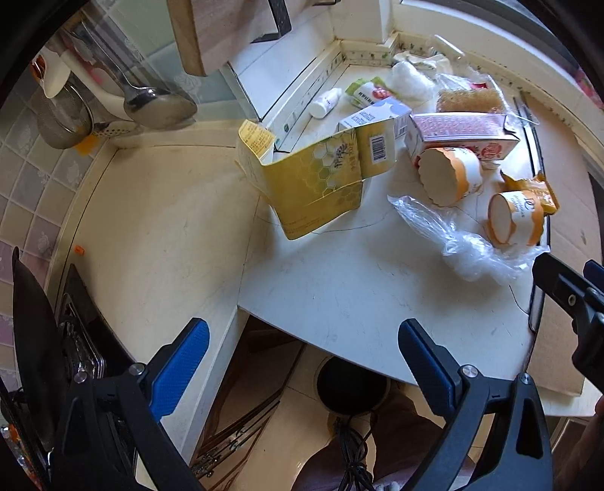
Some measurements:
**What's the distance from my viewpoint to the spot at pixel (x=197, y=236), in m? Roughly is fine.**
The depth is 0.28 m.

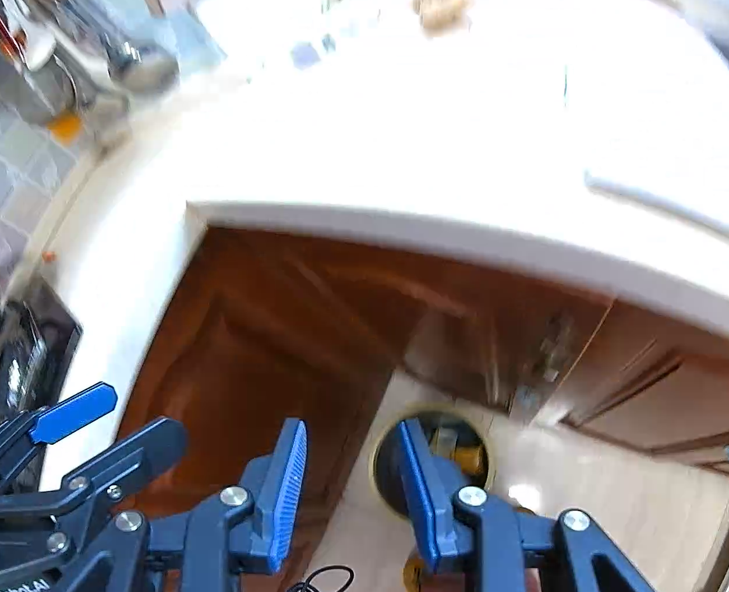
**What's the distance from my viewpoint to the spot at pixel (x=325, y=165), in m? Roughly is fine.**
The depth is 0.23 m.

